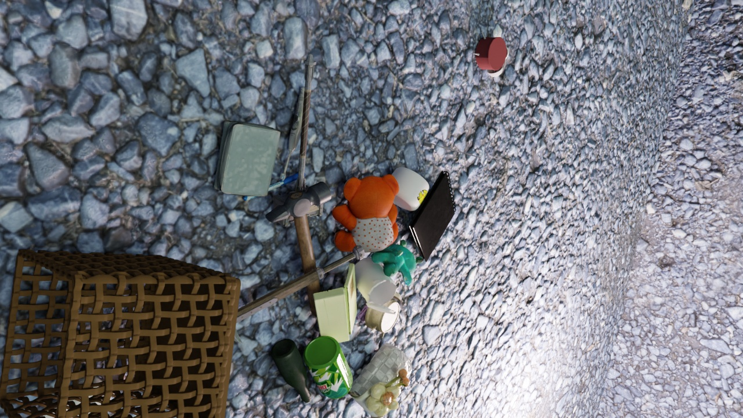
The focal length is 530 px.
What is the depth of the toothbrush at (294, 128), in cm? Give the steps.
Opposite edges: (304, 88), (281, 179)
True size across the view ≈ 18.3 cm
Apparent size = √((304 - 281)² + (179 - 88)²) = 94 px
Depth = focal length · true size / apparent size = 530 · 18.3 / 94 = 103.2 cm
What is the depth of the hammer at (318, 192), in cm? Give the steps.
Opposite edges: (312, 56), (269, 220)
True size across the view ≈ 31.8 cm
Apparent size = √((312 - 269)² + (220 - 56)²) = 170 px
Depth = focal length · true size / apparent size = 530 · 31.8 / 170 = 99.1 cm
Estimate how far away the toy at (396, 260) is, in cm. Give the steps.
Opposite edges: (375, 252), (409, 285)
True size across the view ≈ 11.2 cm
Apparent size = √((409 - 375)² + (285 - 252)²) = 47 px
Depth = focal length · true size / apparent size = 530 · 11.2 / 47 = 126.3 cm
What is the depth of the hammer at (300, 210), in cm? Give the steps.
Opposite edges: (272, 221), (325, 182)
True size across the view ≈ 13.3 cm
Apparent size = √((325 - 272)² + (221 - 182)²) = 66 px
Depth = focal length · true size / apparent size = 530 · 13.3 / 66 = 106.8 cm
